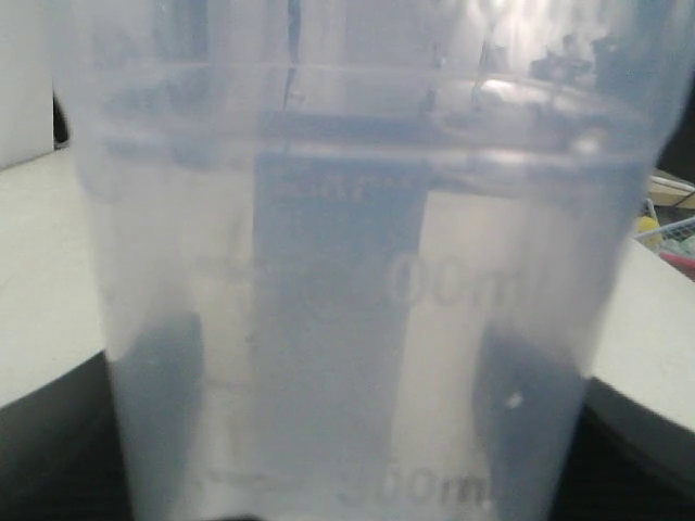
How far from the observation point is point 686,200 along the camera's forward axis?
857 mm

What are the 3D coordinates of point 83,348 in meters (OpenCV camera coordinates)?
(-0.138, 0.059, 0.284)

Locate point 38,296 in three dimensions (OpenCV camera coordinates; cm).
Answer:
(-18.8, 3.7, 33.0)

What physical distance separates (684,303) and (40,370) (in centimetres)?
44.9

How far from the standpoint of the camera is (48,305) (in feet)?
1.055

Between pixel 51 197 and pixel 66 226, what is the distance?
0.081 meters

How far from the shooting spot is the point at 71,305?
1.064 feet

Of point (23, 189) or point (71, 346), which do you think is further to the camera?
point (23, 189)

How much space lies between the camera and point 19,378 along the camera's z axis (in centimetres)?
25.5

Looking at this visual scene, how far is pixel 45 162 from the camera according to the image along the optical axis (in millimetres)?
606

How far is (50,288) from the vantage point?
342 mm

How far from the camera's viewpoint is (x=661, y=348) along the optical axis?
352 millimetres

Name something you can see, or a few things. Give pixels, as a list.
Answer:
- container (348,272)

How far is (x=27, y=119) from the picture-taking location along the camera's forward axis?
1.923ft

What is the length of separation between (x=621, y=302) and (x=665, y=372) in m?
0.099

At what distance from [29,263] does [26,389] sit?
0.150 m
